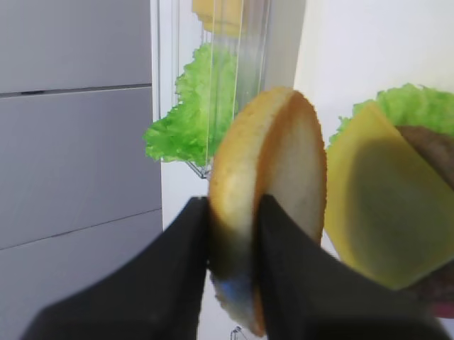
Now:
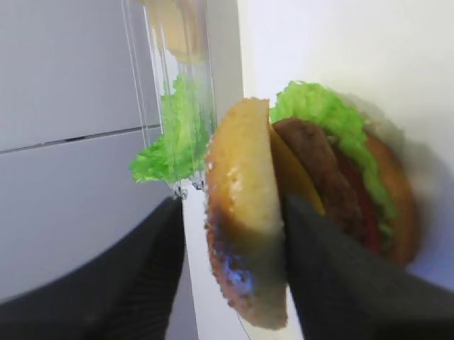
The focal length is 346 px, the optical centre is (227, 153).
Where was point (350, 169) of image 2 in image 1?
out of view
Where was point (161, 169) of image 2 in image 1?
[185, 149]
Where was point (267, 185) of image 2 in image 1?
moved
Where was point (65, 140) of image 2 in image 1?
[21, 93]
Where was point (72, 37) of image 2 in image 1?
out of view
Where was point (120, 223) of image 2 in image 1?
[80, 188]
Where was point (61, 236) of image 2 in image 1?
[11, 199]
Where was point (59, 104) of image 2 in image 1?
[17, 51]
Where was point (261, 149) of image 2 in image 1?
moved
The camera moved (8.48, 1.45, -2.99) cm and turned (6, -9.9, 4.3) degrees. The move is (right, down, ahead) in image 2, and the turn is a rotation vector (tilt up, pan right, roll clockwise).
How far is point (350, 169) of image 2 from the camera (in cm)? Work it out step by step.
Match in image 1: out of view, so can't triangulate
Depth ≈ 15.4 cm
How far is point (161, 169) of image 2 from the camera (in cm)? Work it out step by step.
Match in image 1: (185, 149)
Lens distortion: small
With the camera's turn undone = (185, 149) rotated by (-6, 9.9, -4.3) degrees = (246, 186)
Disparity in x = 246 − 161 = 85 px
Pixels from centre = 246 − 227 = 19 px
Depth = (focal length × move right − pixels from centre × move ahead) / disparity = (346 × 8.48 − 19 × (-2.99)) / 85 = (2934.08 − (-56.81)) / 85 = 2990.89 / 85 = 35.2 cm
